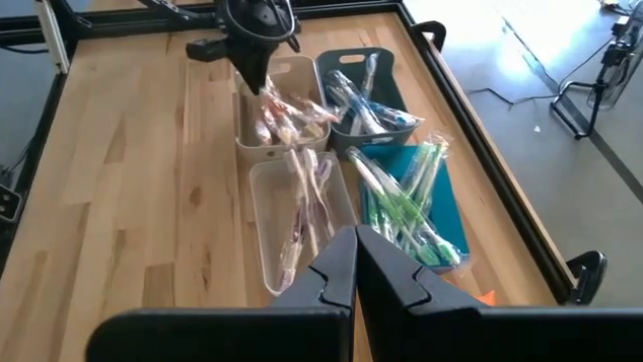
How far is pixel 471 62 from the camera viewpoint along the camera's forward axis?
6.677ft

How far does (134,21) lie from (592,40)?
108.95 inches

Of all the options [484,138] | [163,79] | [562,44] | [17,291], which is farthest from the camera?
[562,44]

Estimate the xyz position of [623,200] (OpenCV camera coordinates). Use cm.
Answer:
(139.6, 8.9, 147.4)

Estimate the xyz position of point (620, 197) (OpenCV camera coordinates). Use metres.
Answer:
(1.391, 0.076, 1.484)

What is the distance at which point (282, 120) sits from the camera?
49.1cm

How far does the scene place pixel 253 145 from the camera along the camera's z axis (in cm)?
51.0

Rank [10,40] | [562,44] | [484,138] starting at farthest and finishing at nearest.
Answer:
[562,44]
[10,40]
[484,138]

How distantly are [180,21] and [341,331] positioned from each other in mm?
844

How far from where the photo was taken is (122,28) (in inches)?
28.16

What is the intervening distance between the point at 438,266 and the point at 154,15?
784 mm

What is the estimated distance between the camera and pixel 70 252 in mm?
453

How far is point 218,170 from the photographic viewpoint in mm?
532

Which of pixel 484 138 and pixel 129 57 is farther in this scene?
pixel 129 57

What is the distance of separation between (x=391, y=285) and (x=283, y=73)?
57.6 cm

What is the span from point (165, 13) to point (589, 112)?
208.8 cm

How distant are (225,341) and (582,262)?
0.561 meters

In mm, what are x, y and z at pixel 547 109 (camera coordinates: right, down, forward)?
(1272, -406, 1807)

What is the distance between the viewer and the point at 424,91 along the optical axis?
25.35 inches

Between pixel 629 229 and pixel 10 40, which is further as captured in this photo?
pixel 629 229

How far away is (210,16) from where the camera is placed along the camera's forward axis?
0.735 m

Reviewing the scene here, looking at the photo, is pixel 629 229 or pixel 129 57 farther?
pixel 629 229

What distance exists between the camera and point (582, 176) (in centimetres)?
154.4
